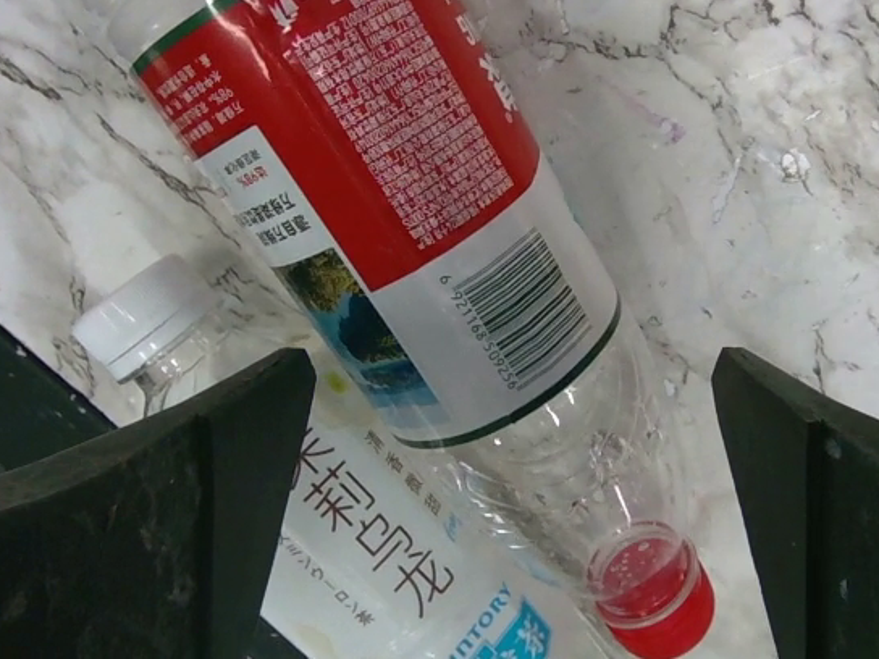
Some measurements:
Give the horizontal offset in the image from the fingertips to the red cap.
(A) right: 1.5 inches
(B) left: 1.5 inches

A

